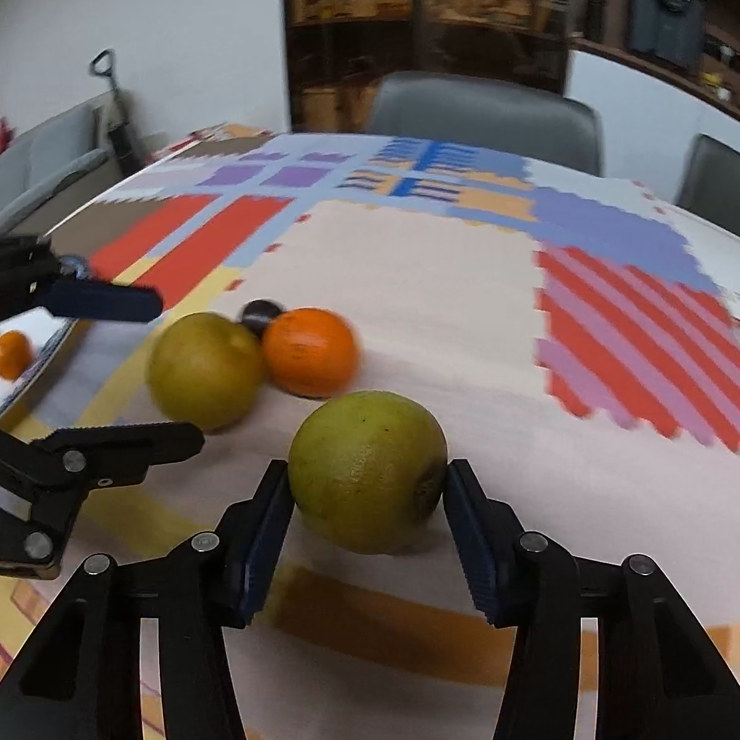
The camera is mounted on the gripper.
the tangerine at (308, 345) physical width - 3.9 centimetres
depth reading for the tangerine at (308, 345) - 14.6 centimetres
